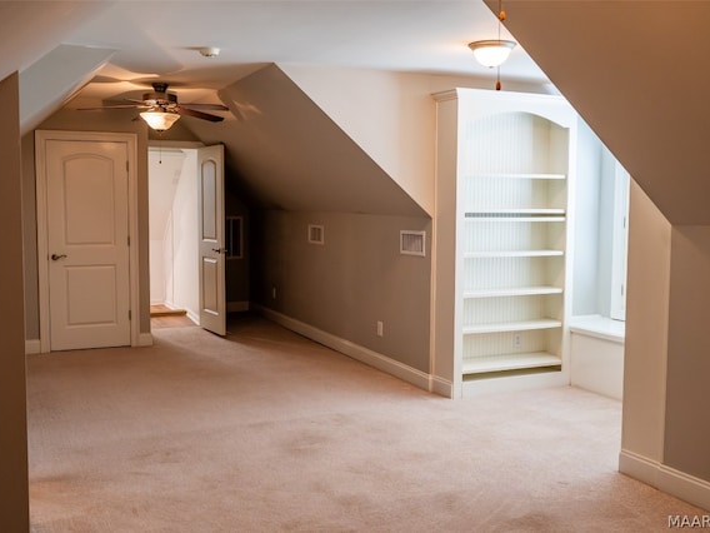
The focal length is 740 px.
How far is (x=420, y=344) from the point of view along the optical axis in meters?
5.88

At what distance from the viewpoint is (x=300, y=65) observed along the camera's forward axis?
17.3 feet

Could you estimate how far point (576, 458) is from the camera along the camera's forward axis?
4296 millimetres

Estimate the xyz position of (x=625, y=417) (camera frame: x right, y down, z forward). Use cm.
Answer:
(148, 82, 403)

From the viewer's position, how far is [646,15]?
102 inches

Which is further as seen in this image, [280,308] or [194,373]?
[280,308]

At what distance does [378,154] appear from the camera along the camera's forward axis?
5.53 m

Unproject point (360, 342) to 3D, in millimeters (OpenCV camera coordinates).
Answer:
(52, 704, 6848)

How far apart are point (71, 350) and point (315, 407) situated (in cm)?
314

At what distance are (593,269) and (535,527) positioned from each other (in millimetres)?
3476

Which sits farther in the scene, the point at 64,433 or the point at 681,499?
the point at 64,433

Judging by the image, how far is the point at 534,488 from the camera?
384 cm

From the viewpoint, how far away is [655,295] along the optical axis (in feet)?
12.6

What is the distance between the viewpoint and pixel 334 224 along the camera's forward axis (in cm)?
737

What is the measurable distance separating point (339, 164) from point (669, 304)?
309 cm

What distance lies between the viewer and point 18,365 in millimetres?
2707

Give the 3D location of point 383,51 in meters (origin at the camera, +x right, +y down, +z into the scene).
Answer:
(0.18, -1.40, 4.80)

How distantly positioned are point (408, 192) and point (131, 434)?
2626 millimetres

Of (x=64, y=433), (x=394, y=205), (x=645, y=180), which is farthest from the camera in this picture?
(x=394, y=205)

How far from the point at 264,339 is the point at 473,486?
13.9 feet

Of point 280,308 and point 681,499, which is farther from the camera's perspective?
point 280,308

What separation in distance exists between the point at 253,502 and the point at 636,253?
2376 mm

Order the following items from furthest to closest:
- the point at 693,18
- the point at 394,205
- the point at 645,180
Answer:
the point at 394,205 > the point at 645,180 > the point at 693,18
